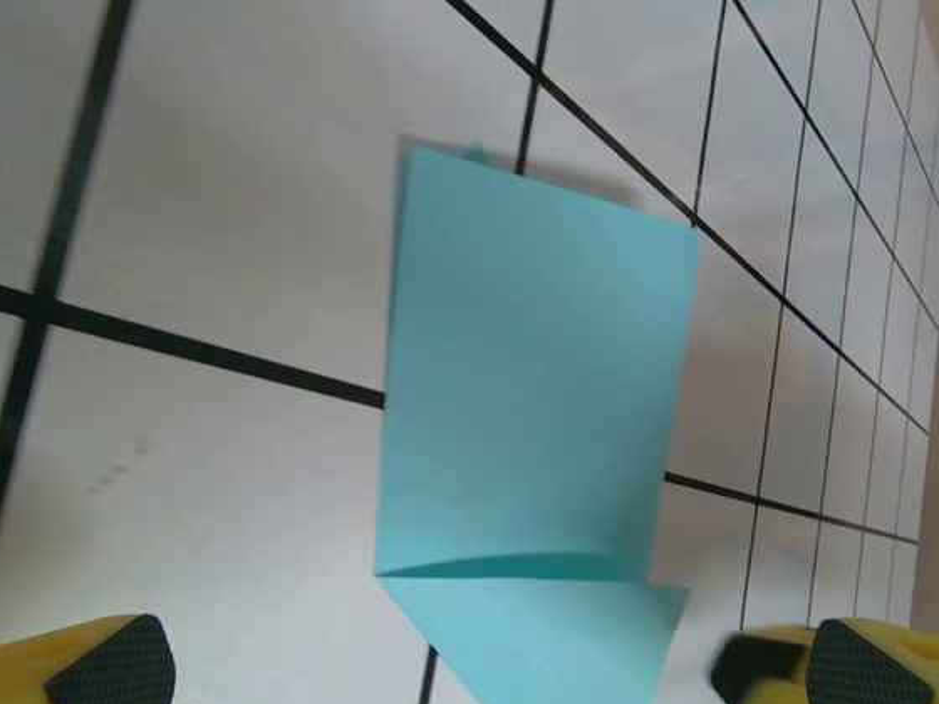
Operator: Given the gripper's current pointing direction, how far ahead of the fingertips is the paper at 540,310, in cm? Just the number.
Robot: 11.2
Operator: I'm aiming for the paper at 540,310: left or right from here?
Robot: right
